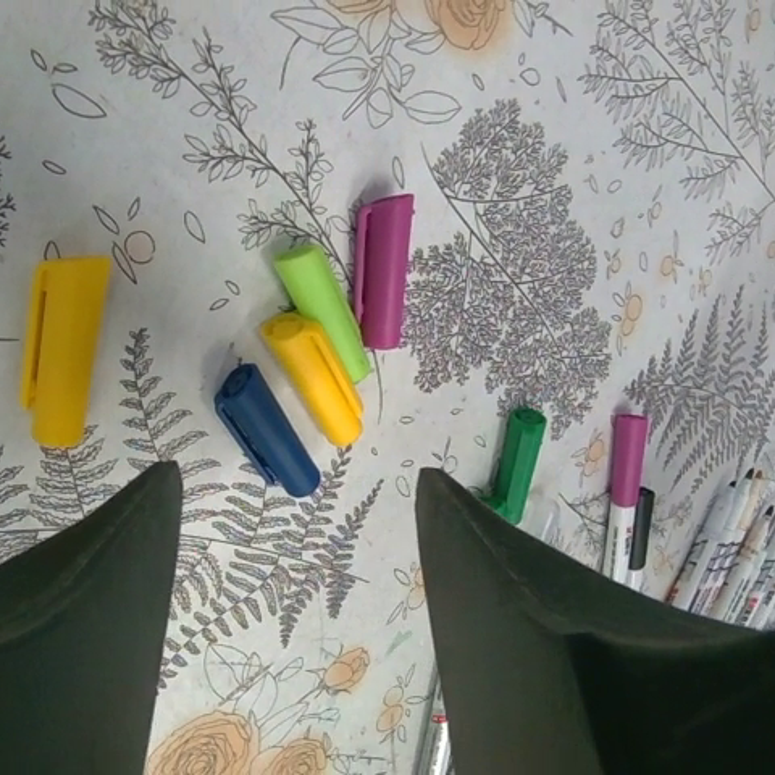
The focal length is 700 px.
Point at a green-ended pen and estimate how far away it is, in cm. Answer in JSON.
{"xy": [525, 427], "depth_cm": 24.0}
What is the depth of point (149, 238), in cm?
15.7
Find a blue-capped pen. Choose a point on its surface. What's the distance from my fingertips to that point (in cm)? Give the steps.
Where the fingertips would meet: at (303, 482), depth ≈ 14.9 cm
Blue-capped pen: at (251, 412), depth ≈ 17.3 cm
Forward = object depth - fingertip depth = 17.3 - 14.9 = 2.4 cm
Right of the fingertips ≈ -1.3 cm
Down from the fingertips ≈ -1.4 cm
Straight-line distance = sqrt(forward^2 + right^2 + down^2) = sqrt(2.4^2 + (-1.3)^2 + (-1.4)^2) = 3.1 cm
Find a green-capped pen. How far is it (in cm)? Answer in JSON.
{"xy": [302, 265], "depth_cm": 16.9}
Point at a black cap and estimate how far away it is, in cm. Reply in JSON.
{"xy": [645, 493], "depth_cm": 30.2}
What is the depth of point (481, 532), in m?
0.104
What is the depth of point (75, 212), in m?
0.146
